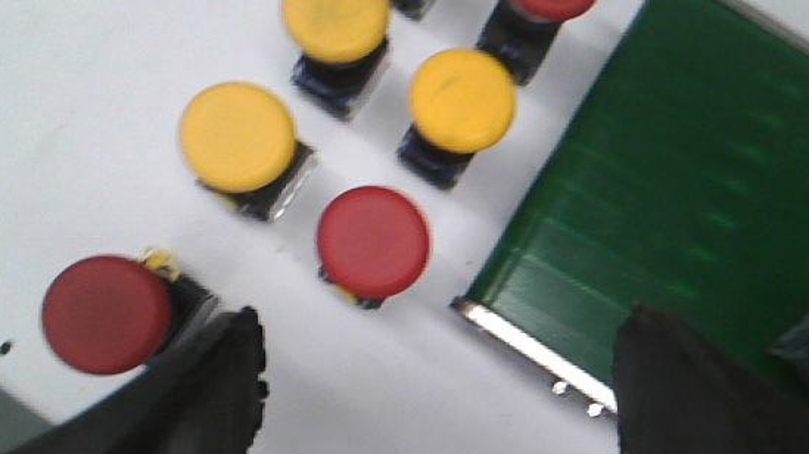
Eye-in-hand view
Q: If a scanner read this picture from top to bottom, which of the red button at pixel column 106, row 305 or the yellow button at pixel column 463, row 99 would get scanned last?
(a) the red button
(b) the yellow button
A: a
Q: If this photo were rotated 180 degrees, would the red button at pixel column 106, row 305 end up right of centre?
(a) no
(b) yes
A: b
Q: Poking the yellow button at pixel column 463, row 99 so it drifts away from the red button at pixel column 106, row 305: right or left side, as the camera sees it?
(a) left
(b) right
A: a
